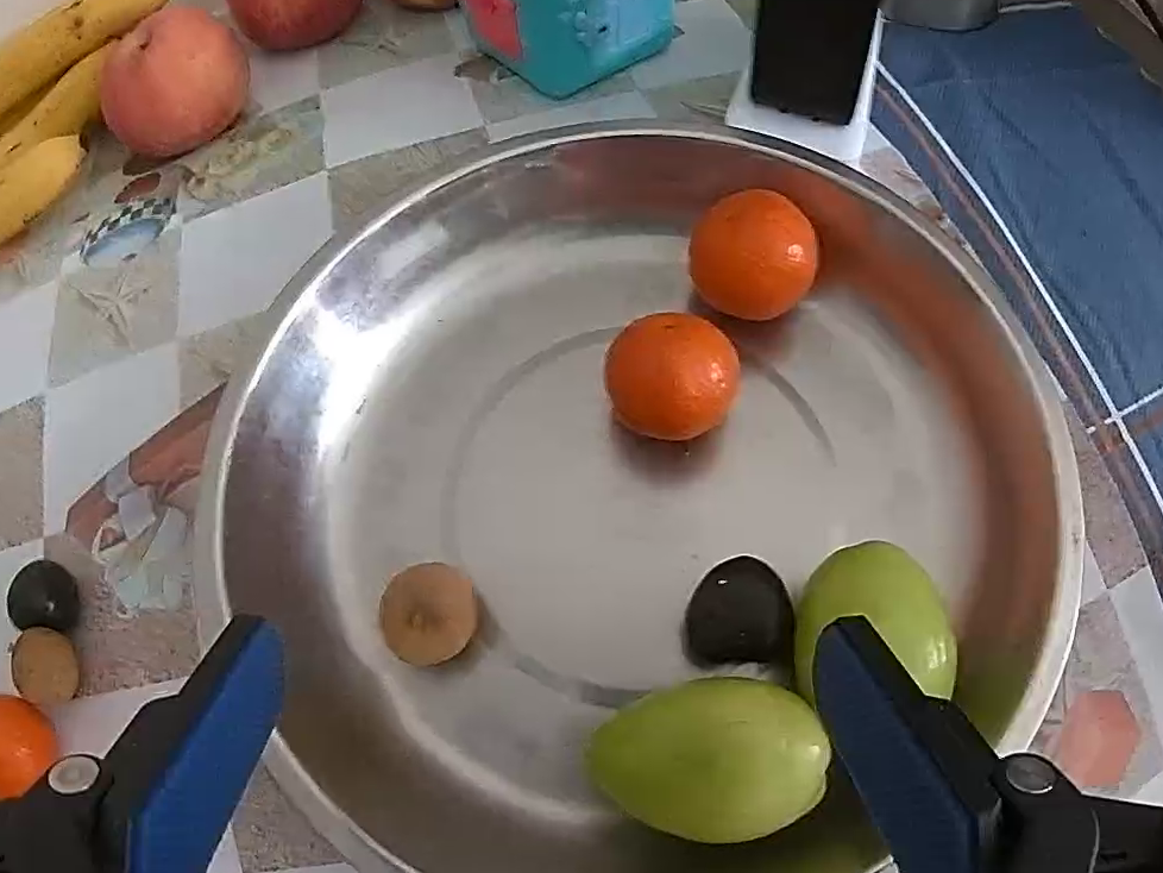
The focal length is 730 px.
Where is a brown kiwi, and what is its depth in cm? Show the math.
Position in the image: (428, 615)
Opposite edges: (420, 564), (440, 665)
Apparent size = √((440 − 420)² + (665 − 564)²) = 103 px
Real size ≈ 2.6 cm
Distance = focal length × real size ÷ apparent size = 730 × 2.6 ÷ 103 = 18.4 cm
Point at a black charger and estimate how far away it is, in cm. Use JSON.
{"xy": [815, 19], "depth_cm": 18.4}
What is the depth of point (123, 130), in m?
0.270
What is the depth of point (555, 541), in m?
0.200
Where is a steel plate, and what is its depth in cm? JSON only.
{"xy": [358, 321], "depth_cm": 22.0}
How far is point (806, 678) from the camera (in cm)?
15.5
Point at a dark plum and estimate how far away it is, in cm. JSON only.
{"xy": [737, 611], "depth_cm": 16.6}
